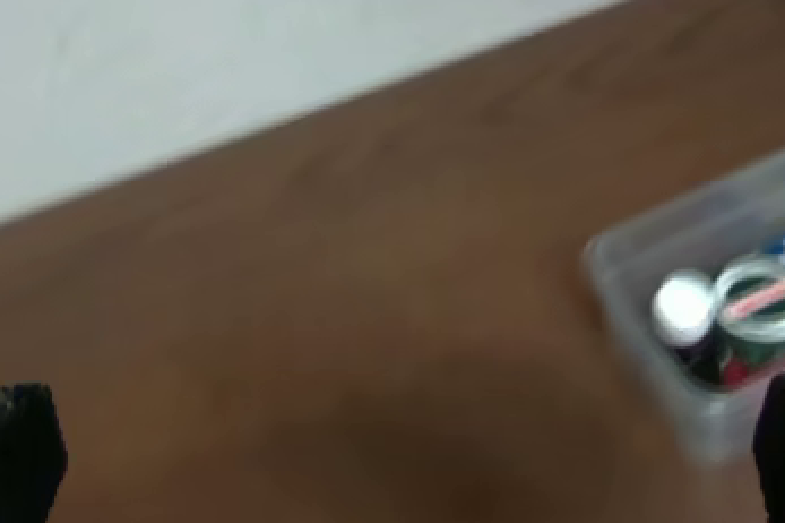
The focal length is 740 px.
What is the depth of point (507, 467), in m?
0.48
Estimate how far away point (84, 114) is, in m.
0.75
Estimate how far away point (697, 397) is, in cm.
41.9
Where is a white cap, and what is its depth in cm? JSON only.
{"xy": [684, 304], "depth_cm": 40.3}
